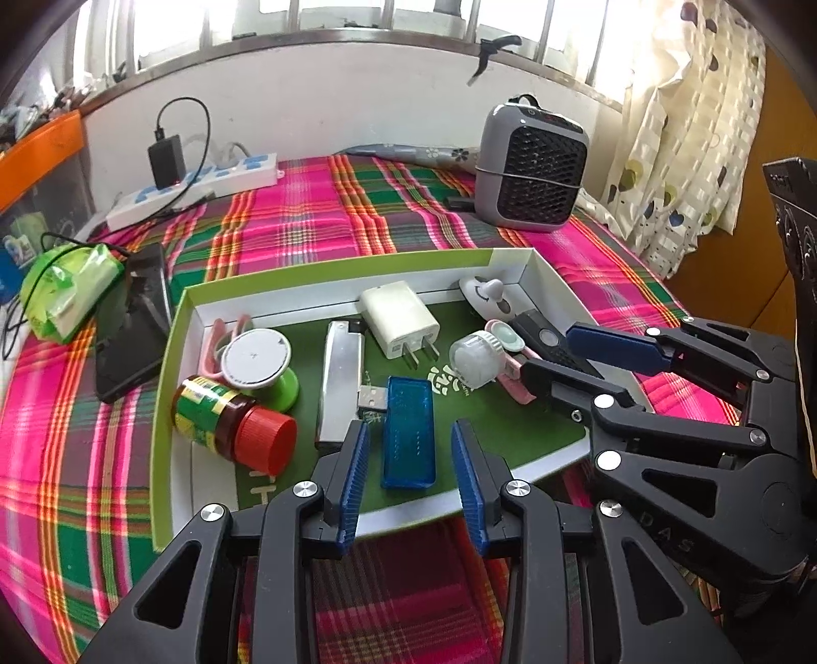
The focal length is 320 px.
Of the two, the silver lighter and the shallow white box, the one nearest the camera is the silver lighter.
Of the two, the white power strip and the grey fan heater, the one nearest the camera is the grey fan heater.
Of the two, the blue translucent USB case and the white charger, the one nearest the camera is the blue translucent USB case.
The camera's distance to the red-capped bottle comes out to 110 mm.
